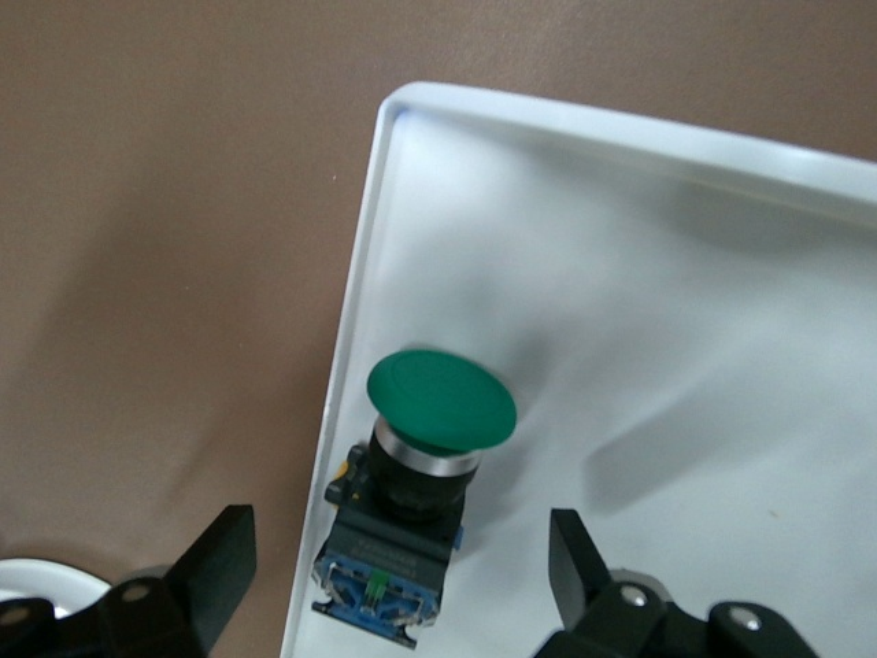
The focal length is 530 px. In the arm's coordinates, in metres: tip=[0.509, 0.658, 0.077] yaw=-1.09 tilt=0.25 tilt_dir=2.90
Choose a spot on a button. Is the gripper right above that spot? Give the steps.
Button: pixel (429, 453)
Going straight down, the gripper lands at: (407, 523)
Gap right in the picture ≈ 0.008 m
Gap up in the picture ≈ 0.023 m
Picture right, in the arm's axes = (cos(yaw), sin(yaw)) = (cos(-1.09), sin(-1.09)) = (0.462, -0.887)
Picture up, in the arm's axes = (-sin(yaw), cos(yaw)) = (0.887, 0.462)
Move = gap right * picture right + gap up * picture up = 0.008 * (0.462, -0.887) + 0.023 * (0.887, 0.462) = (0.024, 0.004) m
New position = tip + move = (0.509, 0.658) + (0.024, 0.004) = (0.533, 0.662) m
Distance to move = sqrt(0.024^2 + 0.004^2) = 0.024 m
Lined up (within 0.02 m)? 0.024 >= 0.02, so no
